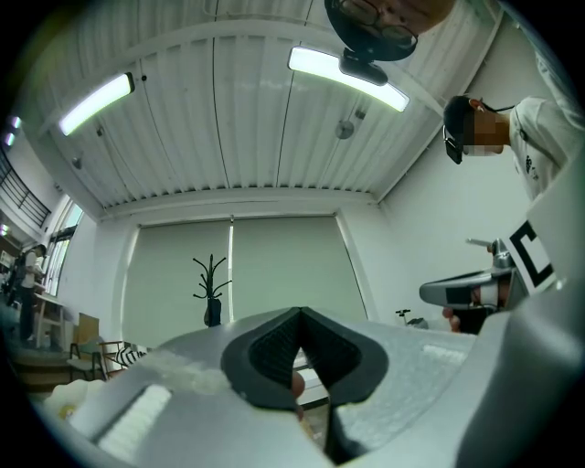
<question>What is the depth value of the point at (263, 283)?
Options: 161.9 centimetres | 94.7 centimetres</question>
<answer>161.9 centimetres</answer>
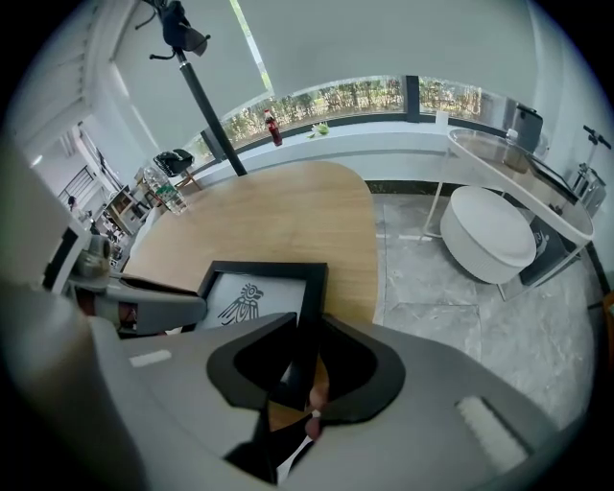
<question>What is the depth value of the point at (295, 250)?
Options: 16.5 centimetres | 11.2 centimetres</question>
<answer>16.5 centimetres</answer>
